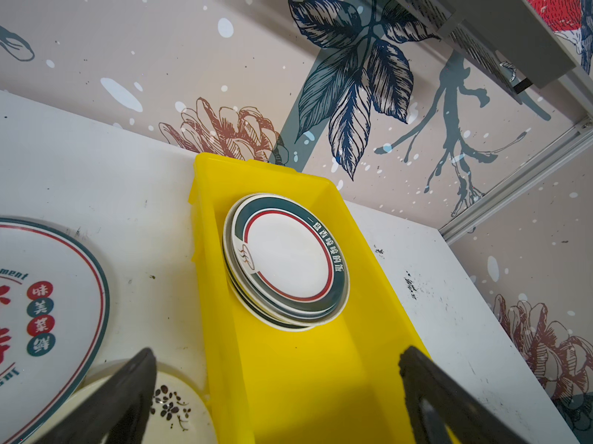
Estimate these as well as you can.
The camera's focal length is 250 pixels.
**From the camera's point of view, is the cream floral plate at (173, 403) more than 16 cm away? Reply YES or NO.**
YES.

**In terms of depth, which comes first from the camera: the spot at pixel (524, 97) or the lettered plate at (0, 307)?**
lettered plate at (0, 307)

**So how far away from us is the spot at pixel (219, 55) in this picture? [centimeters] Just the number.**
39

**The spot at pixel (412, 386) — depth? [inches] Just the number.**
4

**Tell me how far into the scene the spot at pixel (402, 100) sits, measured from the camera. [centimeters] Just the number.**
52

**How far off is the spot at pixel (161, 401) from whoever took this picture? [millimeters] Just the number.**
223

